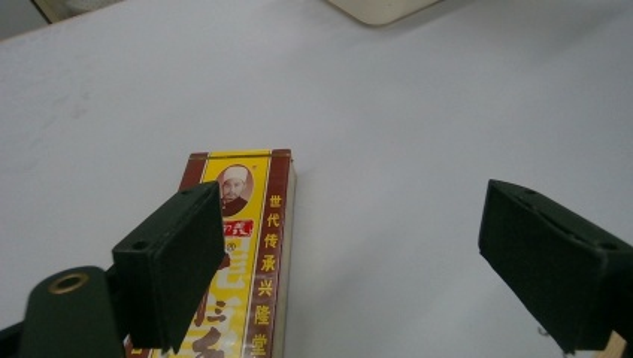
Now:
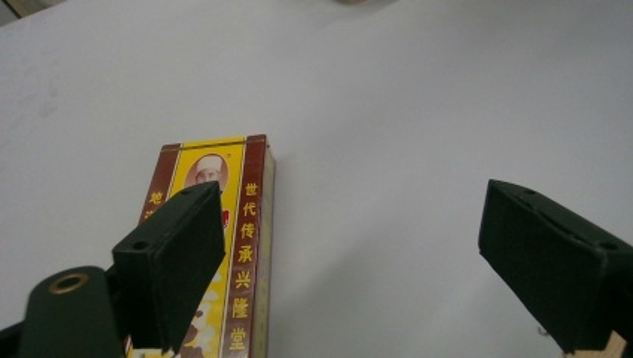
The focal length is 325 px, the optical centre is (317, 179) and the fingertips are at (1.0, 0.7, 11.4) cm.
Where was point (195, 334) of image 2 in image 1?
[218, 338]
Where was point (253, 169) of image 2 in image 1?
[277, 181]
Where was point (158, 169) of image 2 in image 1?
[186, 176]
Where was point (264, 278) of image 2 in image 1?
[284, 287]
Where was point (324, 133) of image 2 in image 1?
[344, 150]
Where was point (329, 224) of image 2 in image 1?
[346, 238]
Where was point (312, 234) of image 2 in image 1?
[330, 247]
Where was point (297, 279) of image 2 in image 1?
[313, 287]
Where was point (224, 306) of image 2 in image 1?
[247, 312]
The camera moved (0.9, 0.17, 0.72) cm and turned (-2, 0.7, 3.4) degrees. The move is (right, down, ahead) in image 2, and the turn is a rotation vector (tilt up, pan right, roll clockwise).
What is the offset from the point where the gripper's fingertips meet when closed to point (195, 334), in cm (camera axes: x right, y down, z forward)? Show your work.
In image 1: (218, 338)
Lens distortion: small
Without the rotation = (218, 338) rotated by (2, -0.7, -3.4) degrees = (224, 330)
Parallax in x = 224 - 195 = 29 px
Pixels from centre = 224 - 317 = -93 px
Depth = (focal length * move right - pixels from centre * move ahead) / parallax = (325 * 0.9 - (-93) * 0.72) / 29 = (292.5 - (-66.96)) / 29 = 359.46 / 29 = 12.4 cm
Right of the camera = (x - centre x) * depth / focal length = (195 - 317) * 12.4 / 325 = -4.7 cm
Down from the camera = (y - centre y) * depth / focal length = (334 - 179) * 12.4 / 325 = 5.9 cm
From the fingertips = (right, down, depth) - fingertips = (-4.7, 5.9, 12.4) - (1.0, 0.7, 11.4) = (-5.7, 5.2, 1.0) cm
Between the fingers? no
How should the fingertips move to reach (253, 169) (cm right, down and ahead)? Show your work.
In image 1: (277, 181)
Lens distortion: small
Without the rotation = (277, 181) rotated by (2, -0.7, -3.4) degrees = (273, 172)
Parallax in x = 273 - 253 = 20 px
Pixels from centre = 273 - 317 = -44 px
Depth = (focal length * move right - pixels from centre * move ahead) / parallax = (325 * 0.9 - (-44) * 0.72) / 20 = (292.5 - (-31.68)) / 20 = 324.18 / 20 = 16.2 cm
Right of the camera = (x - centre x) * depth / focal length = (253 - 317) * 16.2 / 325 = -3.2 cm
Down from the camera = (y - centre y) * depth / focal length = (169 - 179) * 16.2 / 325 = -0.5 cm
From the fingertips = (right, down, depth) - fingertips = (-3.2, -0.5, 16.2) - (1.0, 0.7, 11.4) = (-4.2, -1.2, 4.8) cm
Between the fingers? no
